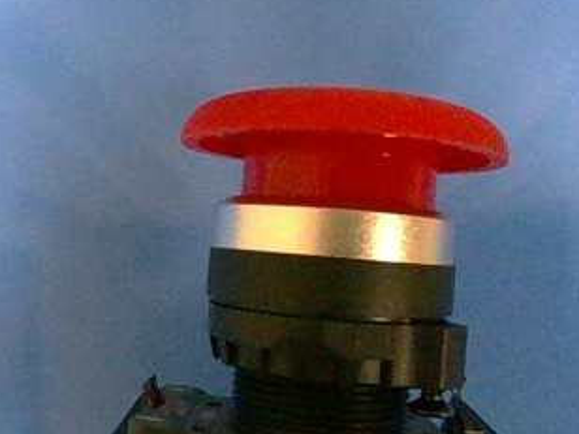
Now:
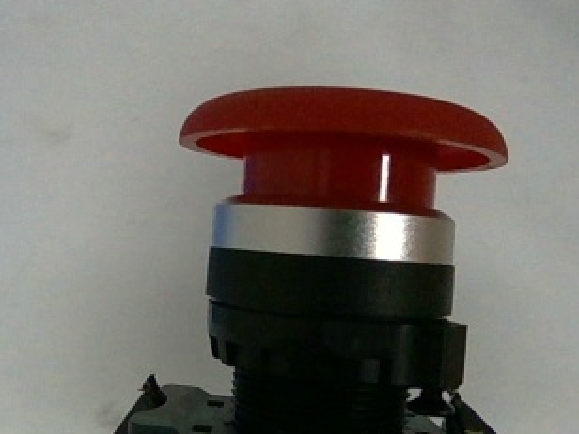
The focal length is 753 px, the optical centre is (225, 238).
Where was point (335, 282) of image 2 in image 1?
moved
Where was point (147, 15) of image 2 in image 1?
hidden
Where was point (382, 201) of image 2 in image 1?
moved
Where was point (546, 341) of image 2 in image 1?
out of view
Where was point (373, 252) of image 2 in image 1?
moved
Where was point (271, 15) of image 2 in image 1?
out of view
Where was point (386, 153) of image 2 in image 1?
moved
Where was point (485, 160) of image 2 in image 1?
on the gripper
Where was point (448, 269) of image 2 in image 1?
on the gripper
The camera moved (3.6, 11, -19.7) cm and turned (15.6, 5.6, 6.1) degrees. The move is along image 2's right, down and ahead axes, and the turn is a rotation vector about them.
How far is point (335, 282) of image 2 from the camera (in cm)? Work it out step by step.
Match in image 1: it moved, so can't triangulate
Estimated depth ≈ 7.7 cm
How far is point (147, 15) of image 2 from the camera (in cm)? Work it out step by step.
Match in image 1: hidden, so can't triangulate
Estimated depth ≈ 32.8 cm
